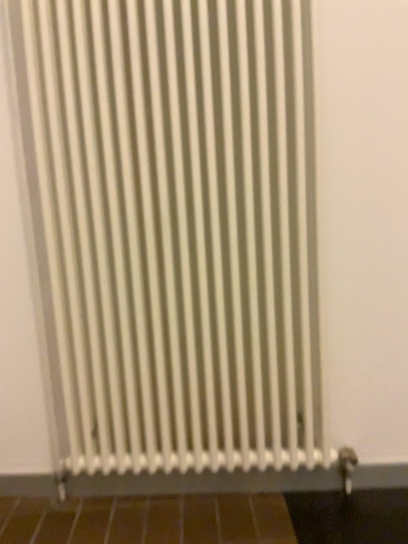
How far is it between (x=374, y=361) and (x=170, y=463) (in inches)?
27.6

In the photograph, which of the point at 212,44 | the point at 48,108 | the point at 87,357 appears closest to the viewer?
the point at 212,44

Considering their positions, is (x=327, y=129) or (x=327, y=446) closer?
(x=327, y=129)

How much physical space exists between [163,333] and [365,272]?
0.61m

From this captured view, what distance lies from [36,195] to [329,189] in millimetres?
852

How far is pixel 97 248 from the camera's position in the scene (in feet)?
4.33

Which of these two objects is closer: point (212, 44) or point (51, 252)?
point (212, 44)

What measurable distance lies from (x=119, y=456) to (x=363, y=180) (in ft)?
3.61

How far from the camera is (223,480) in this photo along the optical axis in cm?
145

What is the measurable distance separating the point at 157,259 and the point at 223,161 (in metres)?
0.33

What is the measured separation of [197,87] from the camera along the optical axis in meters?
1.19

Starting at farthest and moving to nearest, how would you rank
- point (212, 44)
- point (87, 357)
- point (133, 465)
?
point (133, 465), point (87, 357), point (212, 44)

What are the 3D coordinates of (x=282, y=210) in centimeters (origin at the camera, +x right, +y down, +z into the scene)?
(22, -16, 130)

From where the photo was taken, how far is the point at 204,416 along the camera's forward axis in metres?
1.43

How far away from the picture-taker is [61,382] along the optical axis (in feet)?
4.65

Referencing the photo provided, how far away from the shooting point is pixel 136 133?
4.04 ft

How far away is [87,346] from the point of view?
52.6 inches

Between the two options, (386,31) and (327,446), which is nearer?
(386,31)

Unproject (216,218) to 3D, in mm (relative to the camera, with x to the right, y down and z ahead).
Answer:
(39, -133, 1307)

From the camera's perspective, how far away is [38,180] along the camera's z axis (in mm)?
1344

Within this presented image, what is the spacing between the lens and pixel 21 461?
1.51m

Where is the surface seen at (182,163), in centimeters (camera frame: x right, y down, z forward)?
(-5, -27, 122)

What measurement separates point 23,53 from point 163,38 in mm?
401
